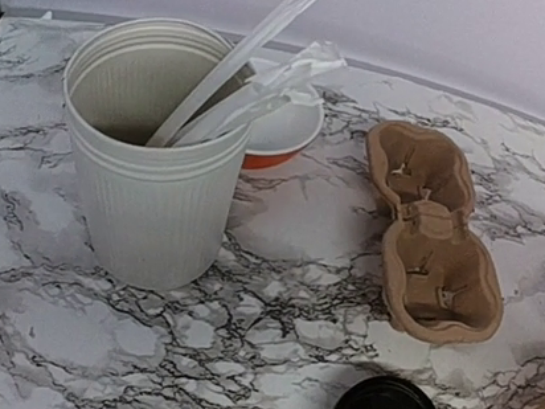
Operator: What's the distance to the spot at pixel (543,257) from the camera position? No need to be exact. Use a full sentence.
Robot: Judging by eye, the spot at pixel (543,257) is 42 cm from the camera.
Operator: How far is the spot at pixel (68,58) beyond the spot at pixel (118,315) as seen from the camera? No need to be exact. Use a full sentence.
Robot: The distance from the camera to the spot at pixel (68,58) exceeds that to the spot at pixel (118,315) by 13 cm.
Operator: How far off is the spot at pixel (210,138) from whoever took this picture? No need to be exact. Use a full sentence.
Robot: The distance between the lens and the spot at pixel (210,138) is 20 cm.
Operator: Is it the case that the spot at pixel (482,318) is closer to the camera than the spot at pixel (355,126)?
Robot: yes
